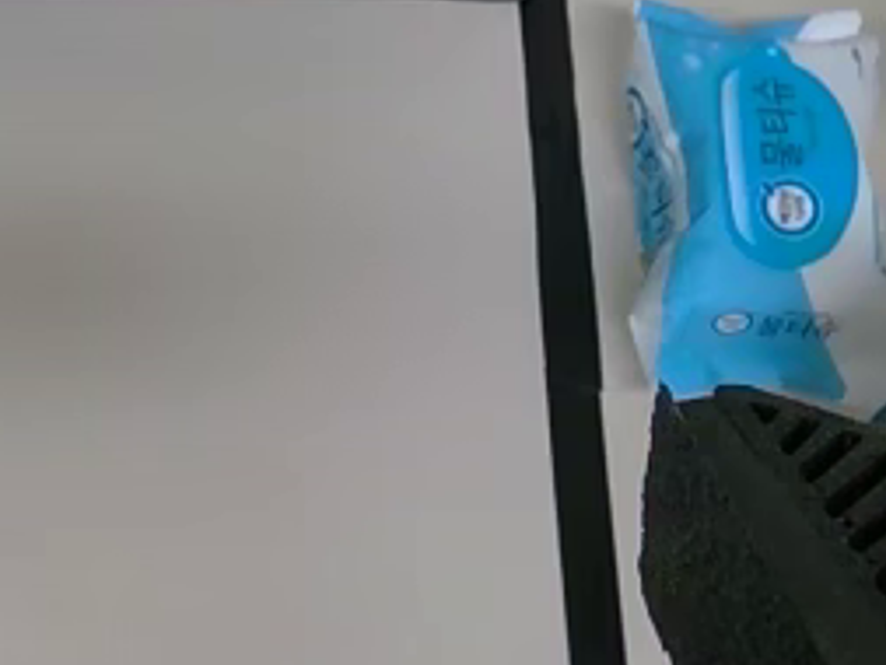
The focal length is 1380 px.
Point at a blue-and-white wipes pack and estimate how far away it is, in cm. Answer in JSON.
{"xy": [754, 201], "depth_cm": 43.6}
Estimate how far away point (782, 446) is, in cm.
10.2
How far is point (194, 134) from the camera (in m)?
0.515
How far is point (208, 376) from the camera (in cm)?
47.4
